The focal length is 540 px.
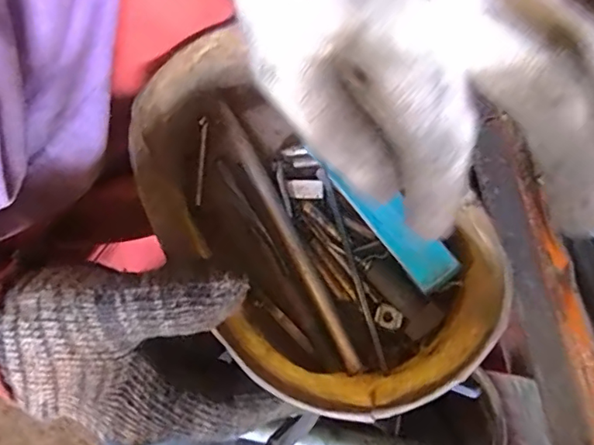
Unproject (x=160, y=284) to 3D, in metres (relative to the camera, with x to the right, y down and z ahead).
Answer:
(-0.058, 0.026, 0.226)

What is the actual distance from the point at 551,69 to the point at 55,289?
207 mm

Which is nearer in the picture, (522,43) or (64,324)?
(522,43)

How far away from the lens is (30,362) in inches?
9.01

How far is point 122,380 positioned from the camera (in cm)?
23.8

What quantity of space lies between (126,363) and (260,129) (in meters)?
0.14

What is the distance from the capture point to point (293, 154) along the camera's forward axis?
29.5cm

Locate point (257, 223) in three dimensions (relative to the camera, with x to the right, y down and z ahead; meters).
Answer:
(-0.022, 0.001, 0.290)

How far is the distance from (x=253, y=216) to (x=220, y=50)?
87mm

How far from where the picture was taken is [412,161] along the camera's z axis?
181 millimetres

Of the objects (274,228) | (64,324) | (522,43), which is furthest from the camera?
(274,228)

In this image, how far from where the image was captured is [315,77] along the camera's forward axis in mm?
197

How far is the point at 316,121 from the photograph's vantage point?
0.20 m

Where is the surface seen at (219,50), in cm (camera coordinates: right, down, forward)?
(-3.8, -8.4, 26.2)

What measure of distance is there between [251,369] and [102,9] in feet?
0.54

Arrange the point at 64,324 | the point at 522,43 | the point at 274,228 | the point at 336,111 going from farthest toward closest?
the point at 274,228, the point at 64,324, the point at 336,111, the point at 522,43

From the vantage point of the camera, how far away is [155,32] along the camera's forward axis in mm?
252

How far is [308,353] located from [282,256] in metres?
0.05

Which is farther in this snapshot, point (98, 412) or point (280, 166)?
point (280, 166)

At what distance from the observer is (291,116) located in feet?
0.69

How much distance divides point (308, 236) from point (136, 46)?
0.13 metres

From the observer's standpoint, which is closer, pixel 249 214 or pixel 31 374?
pixel 31 374

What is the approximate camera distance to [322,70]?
196 millimetres
